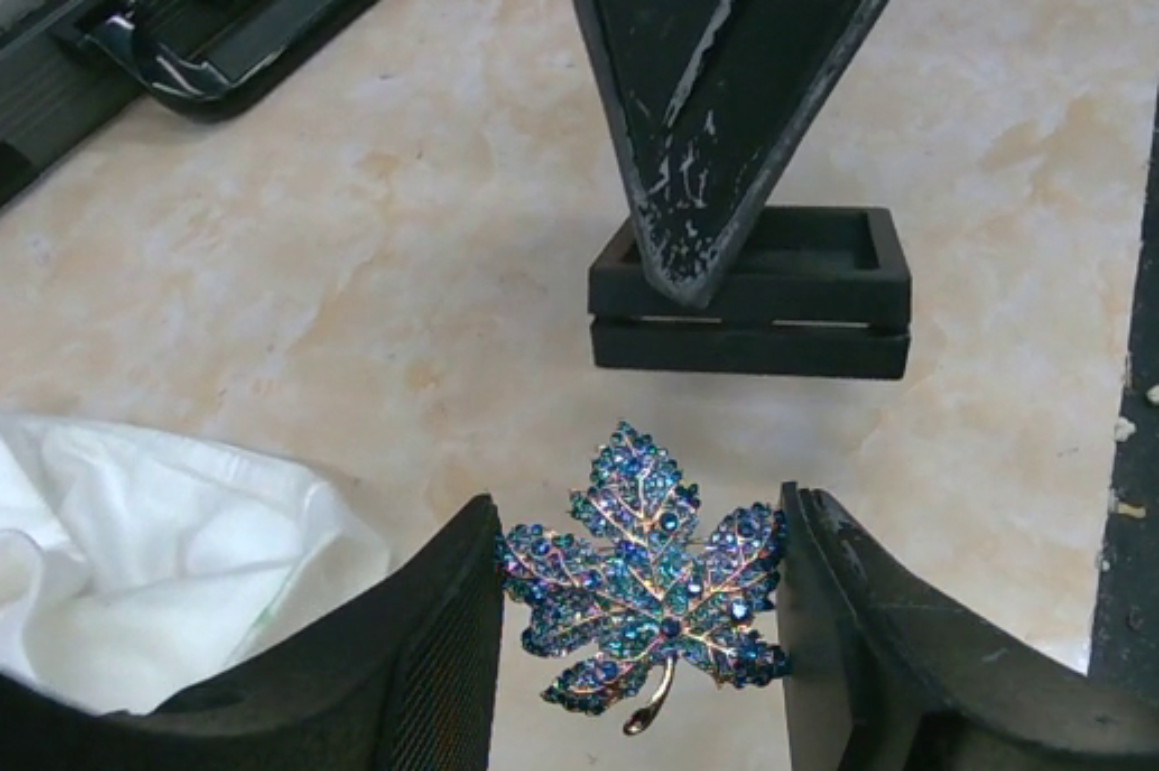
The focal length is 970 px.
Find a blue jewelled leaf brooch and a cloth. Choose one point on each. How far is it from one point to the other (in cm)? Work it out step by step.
Blue jewelled leaf brooch: at (648, 592), depth ≈ 13.2 cm
Cloth: at (41, 556), depth ≈ 23.0 cm
Difference in the image plane ≈ 14.7 cm
Depth difference = 23.0 - 13.2 = 9.8 cm
Distance = √(difference in the image plane² + depth difference²) = √(14.7² + 9.8²) = 17.7 cm
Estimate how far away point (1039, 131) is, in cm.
33.3
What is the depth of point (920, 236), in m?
0.315
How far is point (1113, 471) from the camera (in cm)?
27.4
